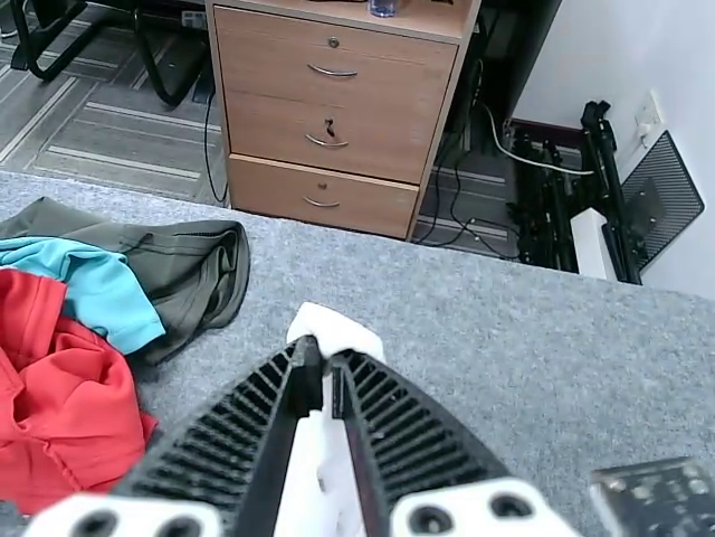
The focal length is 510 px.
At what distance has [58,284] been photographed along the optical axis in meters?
0.358

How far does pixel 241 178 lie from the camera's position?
129.8cm

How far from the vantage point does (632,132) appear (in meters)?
1.418

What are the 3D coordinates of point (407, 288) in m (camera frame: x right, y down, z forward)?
(0.060, 0.024, 0.477)

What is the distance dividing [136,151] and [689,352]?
1.467 metres

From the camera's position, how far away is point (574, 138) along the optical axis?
1.669 m

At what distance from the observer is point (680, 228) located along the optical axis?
1.148 m

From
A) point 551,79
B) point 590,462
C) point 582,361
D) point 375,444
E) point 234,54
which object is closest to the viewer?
point 375,444

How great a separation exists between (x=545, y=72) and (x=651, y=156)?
0.424 meters

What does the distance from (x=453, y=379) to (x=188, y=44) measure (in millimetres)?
1827

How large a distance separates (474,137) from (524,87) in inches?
8.61

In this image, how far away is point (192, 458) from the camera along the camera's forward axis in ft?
0.290

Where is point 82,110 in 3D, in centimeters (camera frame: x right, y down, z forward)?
(-82.8, -48.1, 161.0)

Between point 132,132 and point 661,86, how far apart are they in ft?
4.885

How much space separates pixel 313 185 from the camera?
1285mm

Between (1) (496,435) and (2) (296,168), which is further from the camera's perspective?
(2) (296,168)

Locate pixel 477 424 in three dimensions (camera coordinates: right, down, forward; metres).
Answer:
(0.106, 0.128, 0.403)

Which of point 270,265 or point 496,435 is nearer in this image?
point 496,435

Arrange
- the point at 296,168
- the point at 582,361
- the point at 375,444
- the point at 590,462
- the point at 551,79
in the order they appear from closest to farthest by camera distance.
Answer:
the point at 375,444
the point at 590,462
the point at 582,361
the point at 296,168
the point at 551,79

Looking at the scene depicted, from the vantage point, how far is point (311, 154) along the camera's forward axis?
122.2 cm

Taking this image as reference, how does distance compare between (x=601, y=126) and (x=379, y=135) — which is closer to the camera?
(x=379, y=135)

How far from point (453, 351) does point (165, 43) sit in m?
1.830

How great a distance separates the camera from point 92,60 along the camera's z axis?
1.771 metres
